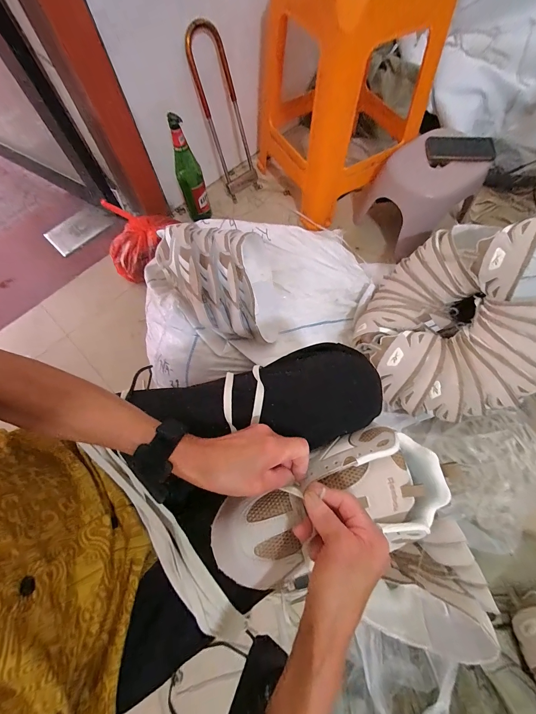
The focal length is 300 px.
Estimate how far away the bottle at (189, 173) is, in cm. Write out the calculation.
Edge pixels: (168, 112), (203, 219)
Physical size ~ 30.8 cm
Apparent size = sqrt((203 - 168)**2 + (219 - 112)**2) = 113 px
Distance = focal length * physical size / apparent size = 300 * 30.8 / 113 = 81.8 cm
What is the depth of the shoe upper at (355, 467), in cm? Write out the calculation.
Edge pixels: (213, 554), (440, 465)
Physical size ~ 25.2 cm
Apparent size = sqrt((440 - 213)**2 + (554 - 465)**2) = 244 px
Distance = focal length * physical size / apparent size = 300 * 25.2 / 244 = 31.0 cm
